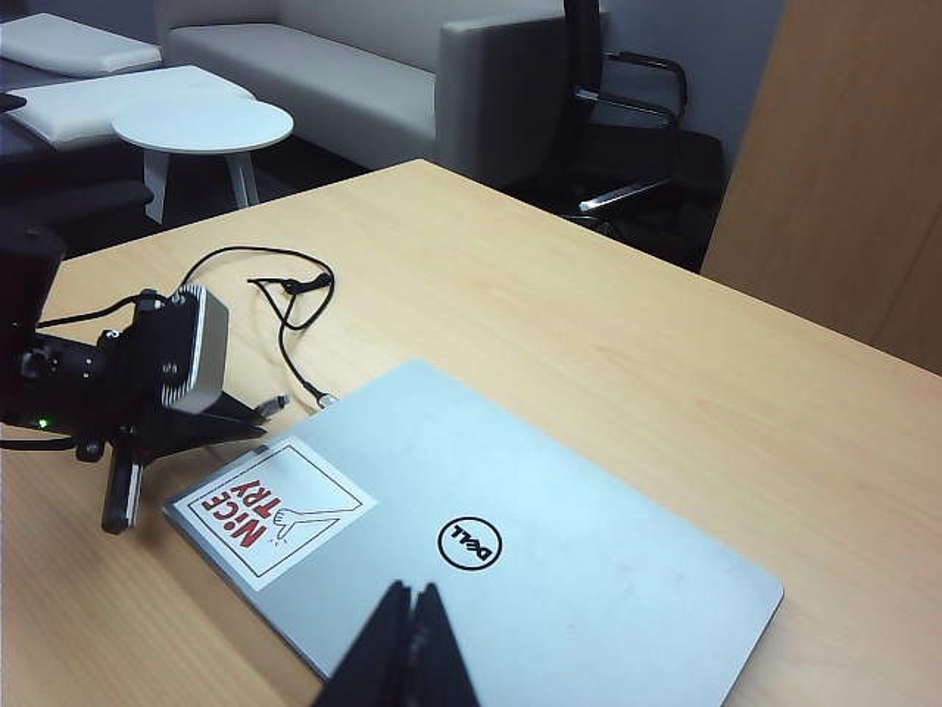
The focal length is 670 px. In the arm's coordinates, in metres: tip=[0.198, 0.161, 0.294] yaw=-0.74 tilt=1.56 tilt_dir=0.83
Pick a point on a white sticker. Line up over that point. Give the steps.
White sticker: pixel (283, 501)
Where the gripper would land: below the image
Offset right in the image ~ -0.091 m
Offset up in the image ~ 0.250 m
Image right, in the arm's axes = (cos(yaw), sin(yaw)) = (cos(-0.74), sin(-0.74)) = (0.738, -0.674)
Image up, in the arm's axes = (-sin(yaw), cos(yaw)) = (0.674, 0.738)
Move = offset right * image right + offset up * image up = -0.091 * (0.738, -0.674) + 0.250 * (0.674, 0.738) = (0.101, 0.246) m
Target = tip + move = (0.198, 0.161) + (0.101, 0.246) = (0.299, 0.407) m
Distance to move = sqrt(0.101**2 + 0.246**2) = 0.266 m
Lined up to begin with (within 0.02 m)? 0.266 >= 0.02, so no
